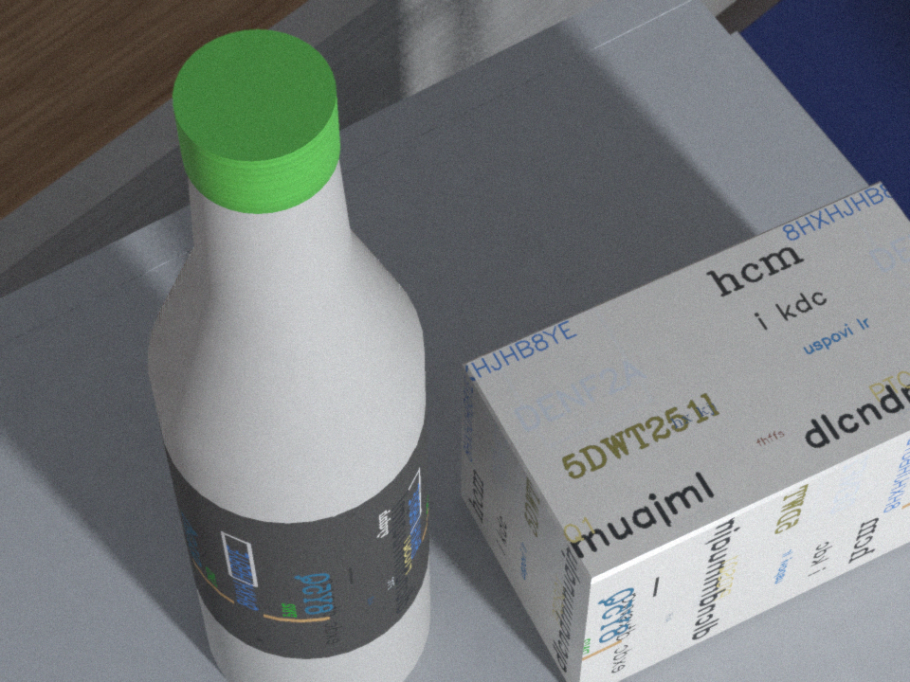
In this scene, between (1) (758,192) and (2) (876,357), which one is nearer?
(2) (876,357)

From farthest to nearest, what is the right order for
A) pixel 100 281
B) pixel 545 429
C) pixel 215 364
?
pixel 100 281 > pixel 545 429 > pixel 215 364

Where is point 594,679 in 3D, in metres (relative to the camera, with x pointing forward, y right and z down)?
(0.612, 0.036, 0.088)

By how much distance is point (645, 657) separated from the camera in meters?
0.616

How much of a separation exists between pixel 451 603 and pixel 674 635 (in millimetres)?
62

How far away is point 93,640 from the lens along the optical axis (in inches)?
24.73

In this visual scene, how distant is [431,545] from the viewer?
0.642 meters

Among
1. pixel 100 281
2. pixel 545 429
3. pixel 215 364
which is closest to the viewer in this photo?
pixel 215 364

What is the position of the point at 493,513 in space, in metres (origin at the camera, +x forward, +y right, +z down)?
(0.622, 0.010, 0.045)

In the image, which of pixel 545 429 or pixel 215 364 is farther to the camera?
pixel 545 429

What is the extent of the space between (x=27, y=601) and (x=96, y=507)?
3.2 cm

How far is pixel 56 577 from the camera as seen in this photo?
638mm

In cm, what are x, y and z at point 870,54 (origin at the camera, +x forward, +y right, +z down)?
(122.3, 21.5, -14.8)

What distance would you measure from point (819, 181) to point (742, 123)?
0.099 feet

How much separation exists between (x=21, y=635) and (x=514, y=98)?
221 millimetres

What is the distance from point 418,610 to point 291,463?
11.5 centimetres

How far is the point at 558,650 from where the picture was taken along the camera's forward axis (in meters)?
0.615

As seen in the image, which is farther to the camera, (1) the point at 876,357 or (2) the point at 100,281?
(2) the point at 100,281

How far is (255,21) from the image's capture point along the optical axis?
2339 mm

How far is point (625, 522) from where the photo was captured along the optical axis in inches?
22.20

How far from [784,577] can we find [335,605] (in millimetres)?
129

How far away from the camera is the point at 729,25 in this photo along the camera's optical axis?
1276mm

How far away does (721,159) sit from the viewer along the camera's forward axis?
70.8 centimetres
